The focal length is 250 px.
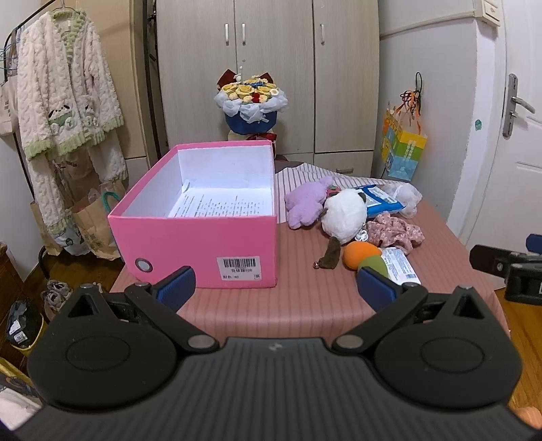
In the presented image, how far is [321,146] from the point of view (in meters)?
1.240

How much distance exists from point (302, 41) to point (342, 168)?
0.692 m

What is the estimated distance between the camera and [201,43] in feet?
2.974

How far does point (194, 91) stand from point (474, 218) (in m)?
1.275

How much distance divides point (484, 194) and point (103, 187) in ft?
5.363

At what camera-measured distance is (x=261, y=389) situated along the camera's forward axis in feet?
0.143

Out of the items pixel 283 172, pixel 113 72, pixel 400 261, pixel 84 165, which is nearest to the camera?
pixel 400 261

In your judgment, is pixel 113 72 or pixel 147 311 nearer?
pixel 147 311

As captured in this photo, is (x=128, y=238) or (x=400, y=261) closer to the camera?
(x=128, y=238)

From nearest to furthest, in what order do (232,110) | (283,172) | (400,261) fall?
(400,261) → (283,172) → (232,110)

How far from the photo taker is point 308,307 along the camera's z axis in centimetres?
29.0

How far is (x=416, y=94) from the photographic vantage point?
0.812 meters

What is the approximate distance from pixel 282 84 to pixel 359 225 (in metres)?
0.911

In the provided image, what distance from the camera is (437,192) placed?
2.580ft

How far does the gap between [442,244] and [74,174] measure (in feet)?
5.588

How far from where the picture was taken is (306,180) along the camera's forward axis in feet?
1.931

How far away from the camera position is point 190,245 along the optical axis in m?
0.275

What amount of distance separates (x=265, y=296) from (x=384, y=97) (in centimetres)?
122.4

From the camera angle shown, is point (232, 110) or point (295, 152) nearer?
point (232, 110)

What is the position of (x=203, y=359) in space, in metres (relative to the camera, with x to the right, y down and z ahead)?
(-0.017, 0.037, 0.052)

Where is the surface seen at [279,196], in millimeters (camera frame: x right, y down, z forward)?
(12, -27, 529)

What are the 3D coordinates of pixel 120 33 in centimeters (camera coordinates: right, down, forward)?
(-77.0, -88.6, 86.2)

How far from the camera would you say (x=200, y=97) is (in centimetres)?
103.3
